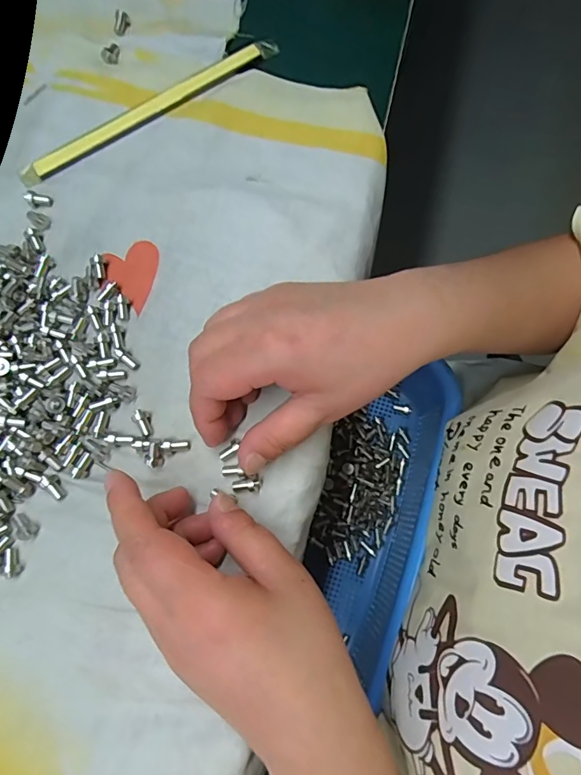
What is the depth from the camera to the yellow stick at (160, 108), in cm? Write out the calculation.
Edges: (22, 179), (273, 43)
True span across the view ≈ 19.6 cm
Apparent span = √((273 − 22)² + (179 − 43)²) = 285 px
Focal length ≈ 450 px
Distance = focal length × true span ÷ apparent span = 450 × 19.6 ÷ 285 = 30.9 cm
